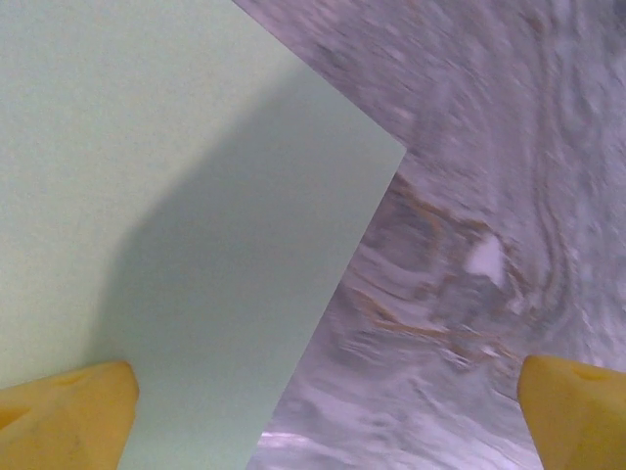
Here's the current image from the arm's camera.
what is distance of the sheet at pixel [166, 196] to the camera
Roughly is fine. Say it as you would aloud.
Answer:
Nine centimetres
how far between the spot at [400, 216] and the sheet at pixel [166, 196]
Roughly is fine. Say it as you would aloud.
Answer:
Seven centimetres
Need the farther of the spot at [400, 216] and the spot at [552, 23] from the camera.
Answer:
The spot at [552, 23]
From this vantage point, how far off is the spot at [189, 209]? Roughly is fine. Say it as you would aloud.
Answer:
Nine centimetres
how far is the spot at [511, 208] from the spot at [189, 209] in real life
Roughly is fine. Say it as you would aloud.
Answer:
Twelve centimetres
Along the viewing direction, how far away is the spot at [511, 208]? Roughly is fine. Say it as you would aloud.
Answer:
Fifteen centimetres
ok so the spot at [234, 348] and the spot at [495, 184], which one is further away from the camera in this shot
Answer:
The spot at [495, 184]
